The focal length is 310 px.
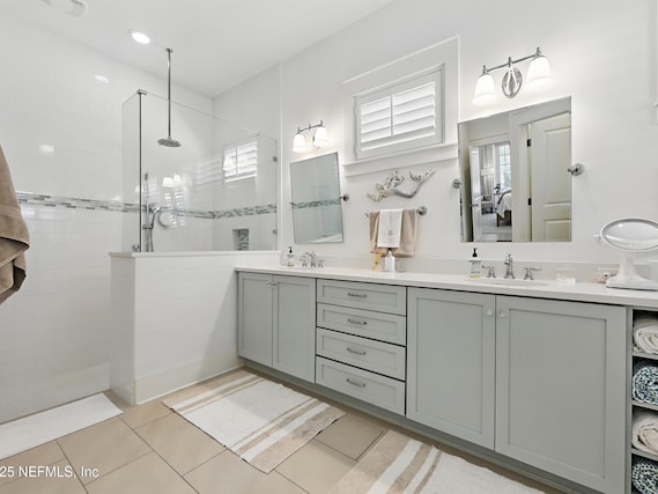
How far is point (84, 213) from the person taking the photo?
2749mm

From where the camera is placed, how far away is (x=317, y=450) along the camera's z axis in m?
1.61

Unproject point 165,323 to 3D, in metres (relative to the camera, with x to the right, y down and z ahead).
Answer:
(-1.15, 0.54, 2.28)

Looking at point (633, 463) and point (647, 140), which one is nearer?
point (633, 463)

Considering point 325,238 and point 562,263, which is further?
point 325,238

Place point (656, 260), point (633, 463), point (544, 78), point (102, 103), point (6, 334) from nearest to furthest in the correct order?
point (633, 463), point (656, 260), point (544, 78), point (6, 334), point (102, 103)

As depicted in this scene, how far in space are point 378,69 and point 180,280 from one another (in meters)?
2.17

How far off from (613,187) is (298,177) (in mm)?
2264

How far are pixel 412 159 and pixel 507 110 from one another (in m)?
0.64

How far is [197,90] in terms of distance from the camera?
144 inches

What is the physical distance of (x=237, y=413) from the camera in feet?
6.48

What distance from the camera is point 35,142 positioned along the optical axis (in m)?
2.52

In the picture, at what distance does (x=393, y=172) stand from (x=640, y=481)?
1.98 metres

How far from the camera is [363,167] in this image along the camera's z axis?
250cm

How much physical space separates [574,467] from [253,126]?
356cm

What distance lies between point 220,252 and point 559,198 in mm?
2375

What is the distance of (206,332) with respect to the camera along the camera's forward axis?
8.22ft

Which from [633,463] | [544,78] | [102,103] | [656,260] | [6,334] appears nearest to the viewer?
[633,463]

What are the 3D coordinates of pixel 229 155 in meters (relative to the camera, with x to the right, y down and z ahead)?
(-0.96, -0.89, 3.11)

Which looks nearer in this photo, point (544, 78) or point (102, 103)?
point (544, 78)

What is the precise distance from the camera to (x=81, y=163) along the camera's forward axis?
9.02ft

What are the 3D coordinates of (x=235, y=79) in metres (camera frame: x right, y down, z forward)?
(-1.00, -1.81, 3.44)

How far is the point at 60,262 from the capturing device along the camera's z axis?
2614mm
